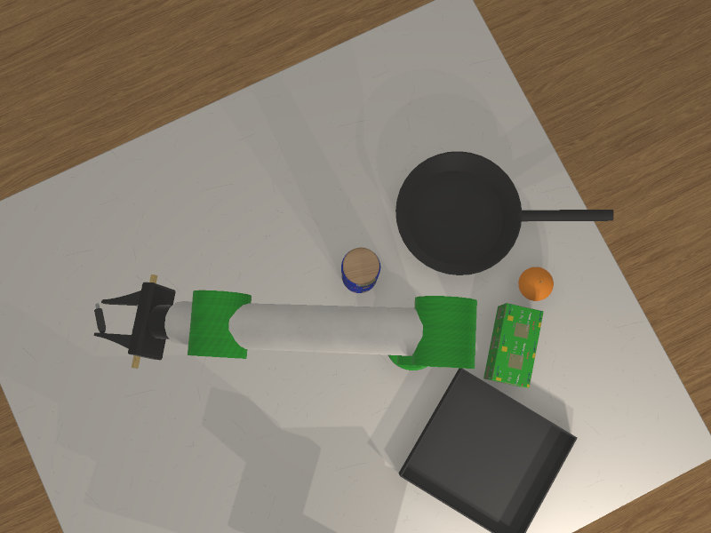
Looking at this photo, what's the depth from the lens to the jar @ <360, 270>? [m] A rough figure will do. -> Around 1.2 m
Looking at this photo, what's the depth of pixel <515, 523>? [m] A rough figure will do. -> Around 1.3 m
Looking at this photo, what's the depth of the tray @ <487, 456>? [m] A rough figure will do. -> Around 1.3 m
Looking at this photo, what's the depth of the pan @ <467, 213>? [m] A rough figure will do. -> Around 1.4 m
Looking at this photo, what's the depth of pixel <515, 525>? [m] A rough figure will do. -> Around 1.3 m
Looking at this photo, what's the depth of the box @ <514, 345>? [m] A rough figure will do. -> Around 1.3 m
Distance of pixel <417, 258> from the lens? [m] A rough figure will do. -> Around 1.3 m
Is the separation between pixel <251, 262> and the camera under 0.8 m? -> No
